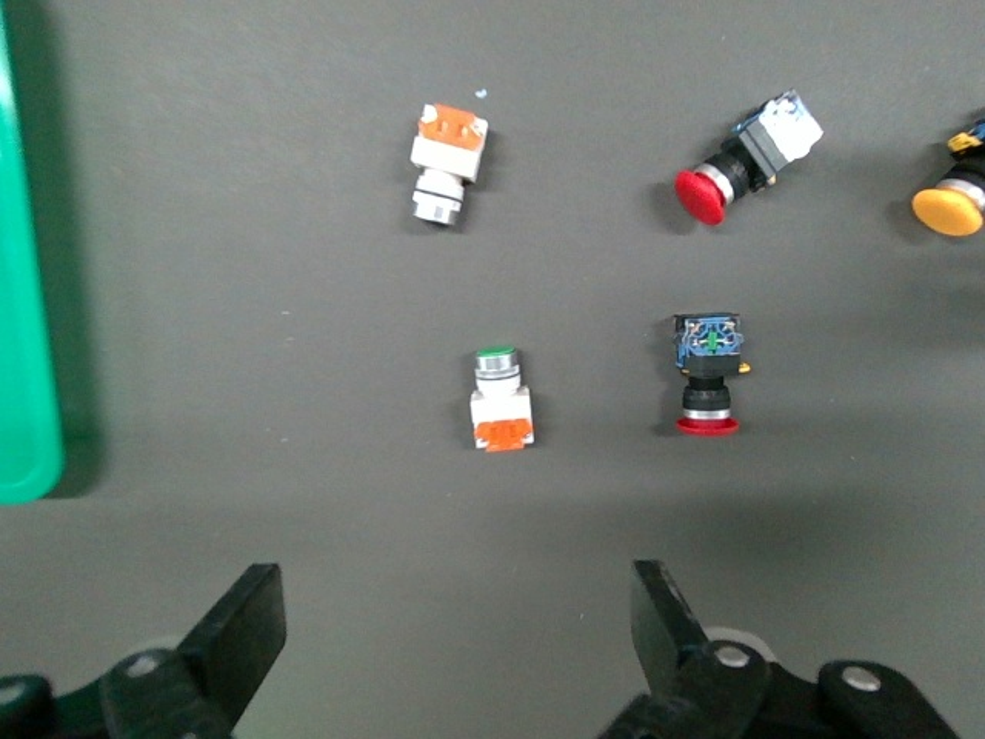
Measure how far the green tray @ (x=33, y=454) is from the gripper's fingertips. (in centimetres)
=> about 37.6 cm
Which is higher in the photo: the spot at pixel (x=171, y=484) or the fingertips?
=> the spot at pixel (x=171, y=484)
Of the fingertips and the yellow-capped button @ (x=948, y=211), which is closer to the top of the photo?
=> the yellow-capped button @ (x=948, y=211)
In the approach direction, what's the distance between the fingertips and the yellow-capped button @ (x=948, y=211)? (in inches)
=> about 7.8 in
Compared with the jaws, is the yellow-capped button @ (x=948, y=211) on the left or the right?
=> right
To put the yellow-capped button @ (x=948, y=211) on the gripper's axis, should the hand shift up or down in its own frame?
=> up
